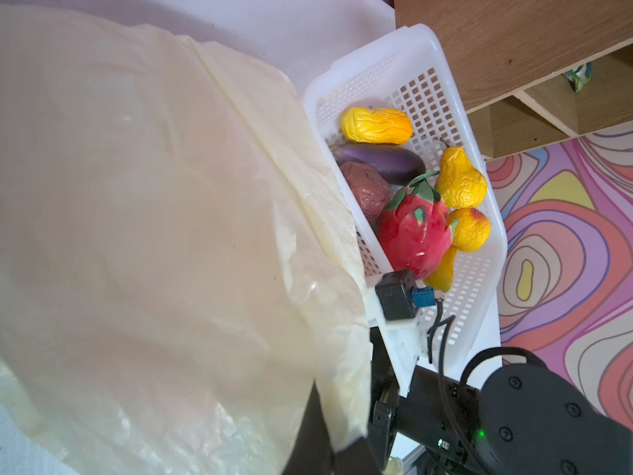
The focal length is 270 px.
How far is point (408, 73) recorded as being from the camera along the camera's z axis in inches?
13.70

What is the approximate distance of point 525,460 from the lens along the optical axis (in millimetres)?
134

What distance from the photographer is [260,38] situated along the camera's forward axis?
1.027 ft

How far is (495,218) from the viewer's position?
0.406 m

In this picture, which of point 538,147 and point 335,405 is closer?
point 335,405

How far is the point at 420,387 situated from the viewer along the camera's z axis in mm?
223

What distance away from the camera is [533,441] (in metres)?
0.137

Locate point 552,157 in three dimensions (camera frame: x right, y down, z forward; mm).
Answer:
(539, -171, 575)

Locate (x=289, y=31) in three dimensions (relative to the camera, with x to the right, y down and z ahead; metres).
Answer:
(-0.034, -0.244, 0.335)

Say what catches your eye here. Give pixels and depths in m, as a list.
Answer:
- lattice basket (362, 74): 0.270 m

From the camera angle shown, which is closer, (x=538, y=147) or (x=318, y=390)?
(x=318, y=390)

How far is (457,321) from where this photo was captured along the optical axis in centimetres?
37.5

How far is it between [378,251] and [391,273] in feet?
0.176

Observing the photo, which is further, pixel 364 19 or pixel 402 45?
pixel 364 19

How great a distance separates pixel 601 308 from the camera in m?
0.514

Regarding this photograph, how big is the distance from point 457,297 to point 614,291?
39.3cm

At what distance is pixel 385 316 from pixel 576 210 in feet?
2.013

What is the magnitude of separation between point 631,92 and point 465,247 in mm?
427
